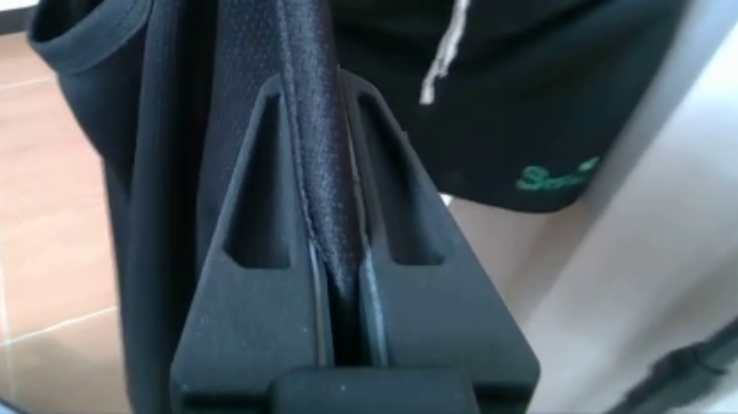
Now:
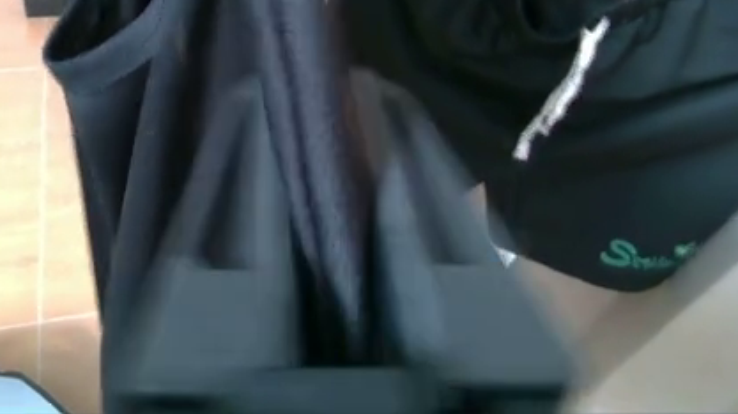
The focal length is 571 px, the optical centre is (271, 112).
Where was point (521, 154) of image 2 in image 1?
[427, 99]
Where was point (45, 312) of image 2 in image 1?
[11, 331]
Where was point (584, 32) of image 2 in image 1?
out of view
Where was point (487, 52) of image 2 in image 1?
[375, 6]
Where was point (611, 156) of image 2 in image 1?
[507, 89]
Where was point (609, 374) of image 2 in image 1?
[546, 294]
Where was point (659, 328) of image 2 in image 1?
[580, 242]
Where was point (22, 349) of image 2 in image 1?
out of view
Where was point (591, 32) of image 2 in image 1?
out of view
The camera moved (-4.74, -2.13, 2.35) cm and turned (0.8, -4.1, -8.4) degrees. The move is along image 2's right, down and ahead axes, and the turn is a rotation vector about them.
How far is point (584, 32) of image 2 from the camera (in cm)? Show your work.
In image 1: out of view, so can't triangulate
Depth by eye ≈ 48.5 cm
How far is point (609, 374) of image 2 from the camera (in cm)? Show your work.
In image 1: (546, 294)
Lens distortion: too large to triangulate
Depth by eye ≈ 76.6 cm
